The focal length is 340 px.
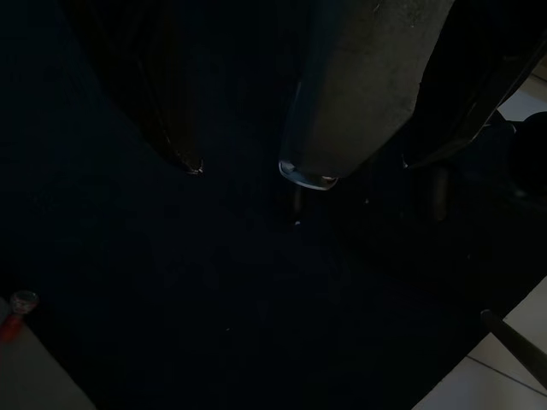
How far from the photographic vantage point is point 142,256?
0.61 meters

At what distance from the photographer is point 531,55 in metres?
0.06

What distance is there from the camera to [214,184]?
0.63 m

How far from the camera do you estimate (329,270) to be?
2.076 ft

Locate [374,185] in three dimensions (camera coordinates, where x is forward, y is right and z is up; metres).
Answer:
(0.650, 0.201, 0.042)

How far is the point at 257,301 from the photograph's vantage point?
24.35 inches

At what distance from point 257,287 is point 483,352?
1.525 feet

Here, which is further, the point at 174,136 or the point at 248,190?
the point at 248,190

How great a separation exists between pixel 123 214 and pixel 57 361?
27.8cm

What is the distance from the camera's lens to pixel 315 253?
0.63 metres

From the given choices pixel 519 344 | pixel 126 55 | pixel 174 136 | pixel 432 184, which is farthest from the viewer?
pixel 432 184

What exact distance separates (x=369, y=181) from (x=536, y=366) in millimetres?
381

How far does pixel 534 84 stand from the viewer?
71.6 centimetres

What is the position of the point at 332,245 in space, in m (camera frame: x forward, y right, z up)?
(0.636, 0.117, -0.073)

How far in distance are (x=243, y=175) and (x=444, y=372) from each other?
0.55 m

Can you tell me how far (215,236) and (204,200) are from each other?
7.0 centimetres

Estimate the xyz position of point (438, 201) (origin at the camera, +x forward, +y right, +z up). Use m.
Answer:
(0.642, 0.322, 0.011)

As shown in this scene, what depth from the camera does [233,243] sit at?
0.62 meters

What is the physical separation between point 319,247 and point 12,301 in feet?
1.75

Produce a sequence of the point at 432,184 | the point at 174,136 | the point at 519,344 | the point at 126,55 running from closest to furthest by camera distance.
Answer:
the point at 126,55 → the point at 174,136 → the point at 519,344 → the point at 432,184

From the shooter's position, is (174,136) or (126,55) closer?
(126,55)

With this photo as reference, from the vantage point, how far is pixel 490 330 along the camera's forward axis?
1.993 ft
